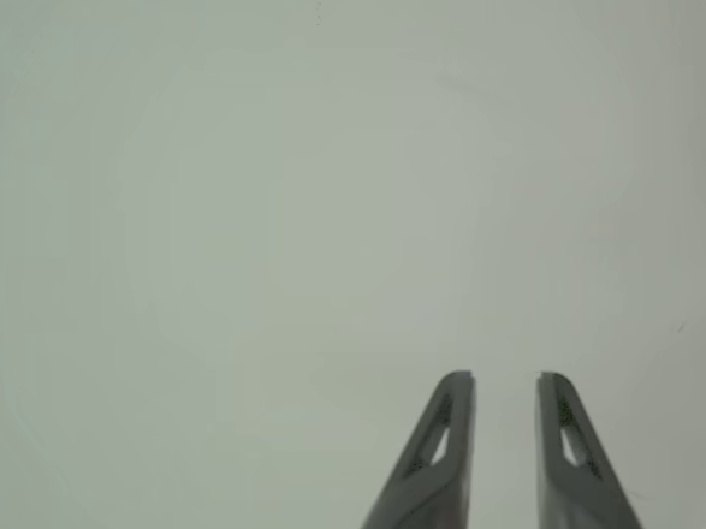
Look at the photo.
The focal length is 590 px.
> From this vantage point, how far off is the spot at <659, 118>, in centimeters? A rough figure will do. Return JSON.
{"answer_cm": 55}
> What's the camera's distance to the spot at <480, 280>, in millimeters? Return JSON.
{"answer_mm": 651}
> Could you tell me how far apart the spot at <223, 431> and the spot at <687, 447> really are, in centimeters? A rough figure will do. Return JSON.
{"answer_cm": 61}
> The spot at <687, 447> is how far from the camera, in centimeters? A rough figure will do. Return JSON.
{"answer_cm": 69}
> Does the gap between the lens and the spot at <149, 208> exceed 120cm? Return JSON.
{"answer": false}
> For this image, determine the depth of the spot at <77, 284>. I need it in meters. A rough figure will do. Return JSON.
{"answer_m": 0.73}
